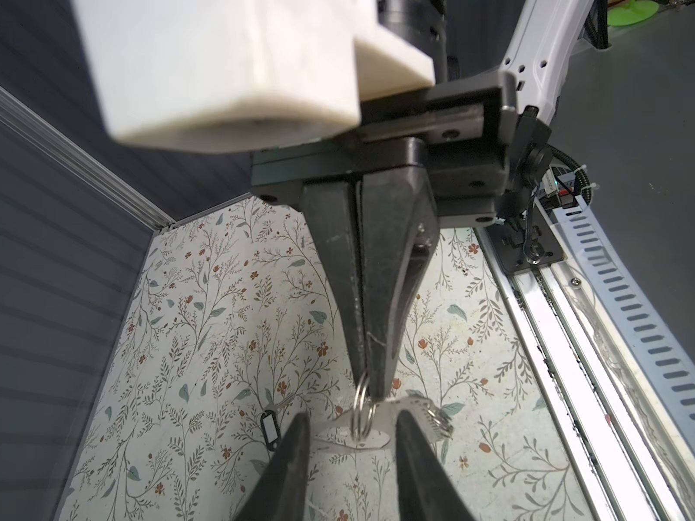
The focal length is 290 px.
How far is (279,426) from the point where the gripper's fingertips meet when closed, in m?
0.350

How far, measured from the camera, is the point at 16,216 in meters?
0.532

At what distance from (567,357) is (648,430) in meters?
0.077

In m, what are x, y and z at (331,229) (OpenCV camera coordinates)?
(-0.006, -0.011, 0.108)

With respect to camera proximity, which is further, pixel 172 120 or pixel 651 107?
pixel 651 107

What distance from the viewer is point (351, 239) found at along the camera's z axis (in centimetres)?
10.6

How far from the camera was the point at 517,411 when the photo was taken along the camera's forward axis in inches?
12.04

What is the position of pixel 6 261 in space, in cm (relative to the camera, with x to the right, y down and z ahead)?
(-58.2, 0.1, 50.5)

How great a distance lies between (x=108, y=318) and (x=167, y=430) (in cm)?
32.1

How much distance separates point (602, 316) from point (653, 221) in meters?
0.133

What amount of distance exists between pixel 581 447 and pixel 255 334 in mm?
431

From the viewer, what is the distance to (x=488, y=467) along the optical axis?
0.962 feet

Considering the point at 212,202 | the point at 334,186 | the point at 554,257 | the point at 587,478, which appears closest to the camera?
the point at 334,186

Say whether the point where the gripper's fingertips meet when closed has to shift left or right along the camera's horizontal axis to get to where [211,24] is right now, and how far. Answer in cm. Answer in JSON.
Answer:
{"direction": "left", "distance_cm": 1.6}

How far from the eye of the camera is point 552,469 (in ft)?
0.904

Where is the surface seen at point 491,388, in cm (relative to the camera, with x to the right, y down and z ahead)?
(16.0, 13.3, 32.4)

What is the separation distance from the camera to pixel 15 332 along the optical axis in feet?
1.620

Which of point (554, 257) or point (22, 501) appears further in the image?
point (22, 501)

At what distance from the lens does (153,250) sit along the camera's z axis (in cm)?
71.9

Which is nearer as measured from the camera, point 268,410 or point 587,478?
point 587,478

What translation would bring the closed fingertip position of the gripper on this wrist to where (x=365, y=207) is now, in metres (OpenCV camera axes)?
(0.006, -0.068, 0.007)

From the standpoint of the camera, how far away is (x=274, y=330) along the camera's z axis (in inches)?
18.56

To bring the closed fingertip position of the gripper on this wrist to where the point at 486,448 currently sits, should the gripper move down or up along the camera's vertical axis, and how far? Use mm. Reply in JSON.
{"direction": "down", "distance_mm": 131}

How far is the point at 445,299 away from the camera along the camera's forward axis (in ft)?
1.285

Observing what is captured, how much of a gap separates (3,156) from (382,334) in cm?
79.6

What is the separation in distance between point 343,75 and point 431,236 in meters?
0.093

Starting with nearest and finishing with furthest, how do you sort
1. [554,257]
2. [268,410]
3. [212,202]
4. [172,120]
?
1. [172,120]
2. [554,257]
3. [268,410]
4. [212,202]
